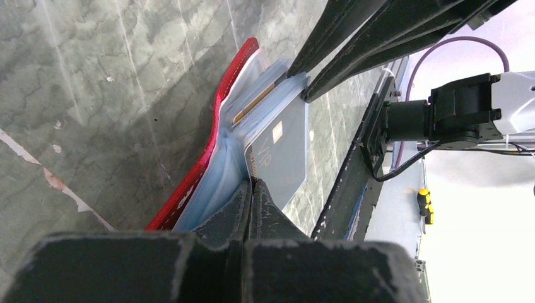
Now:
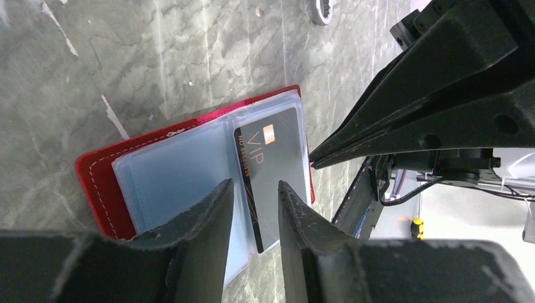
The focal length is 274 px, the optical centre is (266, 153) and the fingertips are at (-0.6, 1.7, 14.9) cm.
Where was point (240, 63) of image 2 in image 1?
[176, 48]
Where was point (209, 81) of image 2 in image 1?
[136, 73]
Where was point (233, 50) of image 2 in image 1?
[162, 33]
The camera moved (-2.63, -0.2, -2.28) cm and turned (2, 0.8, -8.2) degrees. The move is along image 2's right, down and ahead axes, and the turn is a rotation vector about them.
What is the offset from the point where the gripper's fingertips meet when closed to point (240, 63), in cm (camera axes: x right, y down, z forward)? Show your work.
In image 1: (176, 48)
Lens distortion: small
Corrected for the turn = (176, 48) rotated by (-2, -0.8, 8.2) degrees = (188, 47)
Shift in x = 188 − 240 = -52 px
Pixels from centre = 188 − 266 = -78 px
Depth = (focal length × move right − pixels from centre × move ahead) / shift = (274 × (-2.63) − (-78) × (-2.28)) / (-52) = (-720.62 − 177.84) / (-52) = -898.46 / (-52) = 17.3 cm
Right of the camera = (x − centre x) × depth / focal length = (240 − 266) × 17.3 / 274 = -1.6 cm
Down from the camera = (y − centre y) × depth / focal length = (63 − 153) × 17.3 / 274 = -5.7 cm
From the fingertips = (right, down, depth) − fingertips = (-1.6, -5.7, 17.3) − (-0.6, 1.7, 14.9) = (-1.0, -7.4, 2.4) cm
Between the fingers? no
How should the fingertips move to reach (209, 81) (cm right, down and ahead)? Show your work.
In image 1: (136, 73)
Lens distortion: small
Corrected for the turn = (136, 73) rotated by (-2, -0.8, 8.2) degrees = (145, 65)
Shift in x = 145 − 209 = -64 px
Pixels from centre = 145 − 266 = -121 px
Depth = (focal length × move right − pixels from centre × move ahead) / shift = (274 × (-2.63) − (-121) × (-2.28)) / (-64) = (-720.62 − 275.88) / (-64) = -996.5 / (-64) = 15.6 cm
Right of the camera = (x − centre x) × depth / focal length = (209 − 266) × 15.6 / 274 = -3.2 cm
Down from the camera = (y − centre y) × depth / focal length = (81 − 153) × 15.6 / 274 = -4.1 cm
From the fingertips = (right, down, depth) − fingertips = (-3.2, -4.1, 15.6) − (-0.6, 1.7, 14.9) = (-2.6, -5.8, 0.7) cm
Between the fingers? no
